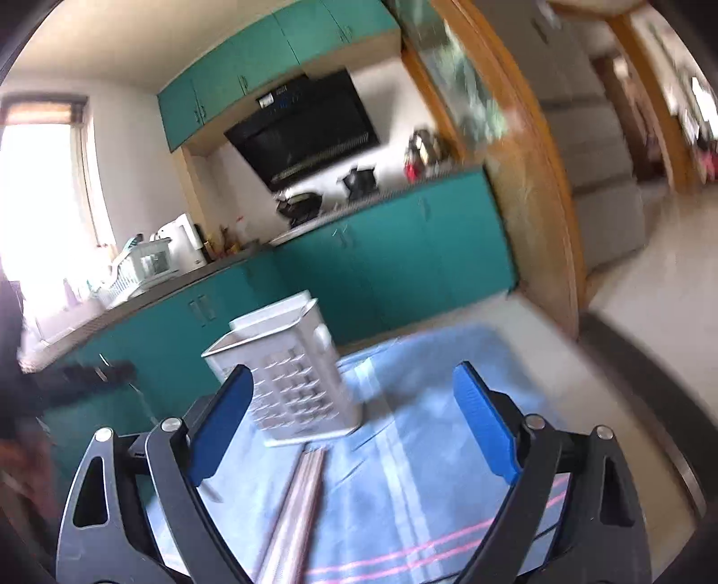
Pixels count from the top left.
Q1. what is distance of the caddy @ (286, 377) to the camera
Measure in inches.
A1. The estimated depth of the caddy @ (286, 377) from the camera is 11.4 inches.

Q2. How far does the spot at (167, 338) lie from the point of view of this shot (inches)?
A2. The z-distance from the camera to the spot at (167, 338) is 27.8 inches.

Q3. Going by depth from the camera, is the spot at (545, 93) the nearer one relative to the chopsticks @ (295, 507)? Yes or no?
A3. no

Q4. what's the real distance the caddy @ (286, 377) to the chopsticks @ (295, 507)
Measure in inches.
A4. The caddy @ (286, 377) and the chopsticks @ (295, 507) sit about 5.8 inches from each other.

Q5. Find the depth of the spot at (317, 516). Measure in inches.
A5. Measured from the camera, the spot at (317, 516) is 7.8 inches away.

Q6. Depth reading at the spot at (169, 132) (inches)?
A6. In camera coordinates, the spot at (169, 132) has a depth of 57.3 inches.

